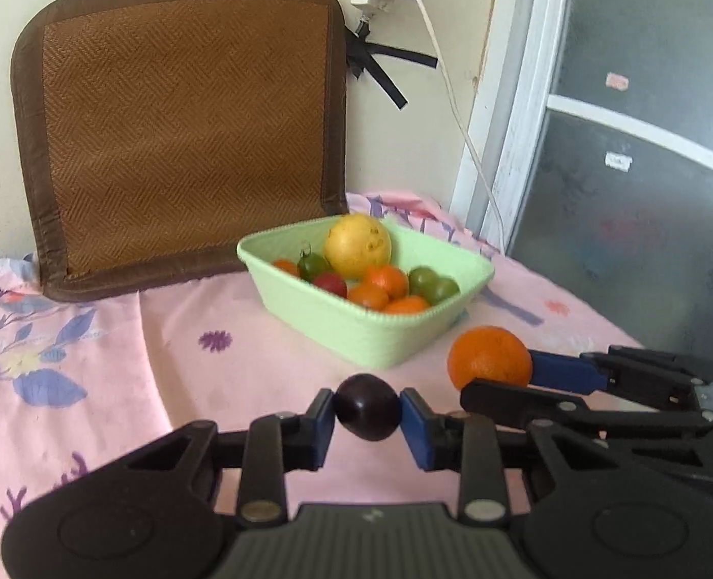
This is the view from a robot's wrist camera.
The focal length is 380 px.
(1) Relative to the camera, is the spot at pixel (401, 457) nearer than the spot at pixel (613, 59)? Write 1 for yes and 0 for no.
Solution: 1
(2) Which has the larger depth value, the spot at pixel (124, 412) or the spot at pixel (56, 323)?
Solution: Looks like the spot at pixel (56, 323).
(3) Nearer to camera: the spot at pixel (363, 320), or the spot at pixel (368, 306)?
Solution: The spot at pixel (363, 320) is nearer the lens.
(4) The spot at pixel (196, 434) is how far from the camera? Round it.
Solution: That's 3 inches.
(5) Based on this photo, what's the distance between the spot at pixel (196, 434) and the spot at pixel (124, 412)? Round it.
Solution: roughly 6 inches
